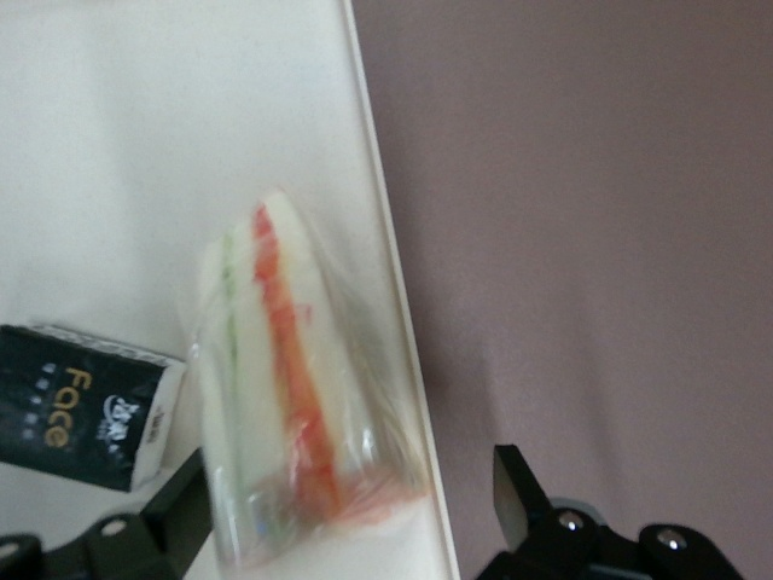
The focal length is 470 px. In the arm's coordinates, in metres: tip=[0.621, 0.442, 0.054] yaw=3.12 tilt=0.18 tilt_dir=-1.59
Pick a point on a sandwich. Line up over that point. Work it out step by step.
Sandwich: at (296, 399)
Where the gripper would land: (362, 450)
Error right in the image: about -0.021 m
Error up in the image: about 0.018 m
Image right, in the arm's axes = (cos(yaw), sin(yaw)) = (cos(3.12), sin(3.12)) = (-1.000, 0.022)
Image up, in the arm's axes = (-sin(yaw), cos(yaw)) = (-0.022, -1.000)
Move = error right * image right + error up * image up = -0.021 * (-1.000, 0.022) + 0.018 * (-0.022, -1.000) = (0.021, -0.018) m
Target = tip + move = (0.621, 0.442) + (0.021, -0.018) = (0.642, 0.424) m
Distance to move = sqrt(0.021^2 + (-0.018)^2) = 0.028 m
Lined up before moving (within 0.02 m)? 0.028 >= 0.02, so no
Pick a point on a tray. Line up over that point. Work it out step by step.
Tray: at (122, 145)
Where the gripper would land: (362, 450)
Error right in the image: about -0.118 m
Error up in the image: about 0.128 m
Image right, in the arm's axes = (cos(yaw), sin(yaw)) = (cos(3.12), sin(3.12)) = (-1.000, 0.022)
Image up, in the arm's axes = (-sin(yaw), cos(yaw)) = (-0.022, -1.000)
Move = error right * image right + error up * image up = -0.118 * (-1.000, 0.022) + 0.128 * (-0.022, -1.000) = (0.115, -0.131) m
Target = tip + move = (0.621, 0.442) + (0.115, -0.131) = (0.736, 0.311) m
Distance to move = sqrt(0.115^2 + (-0.131)^2) = 0.174 m
Lined up before moving (within 0.02 m)? 0.174 >= 0.02, so no
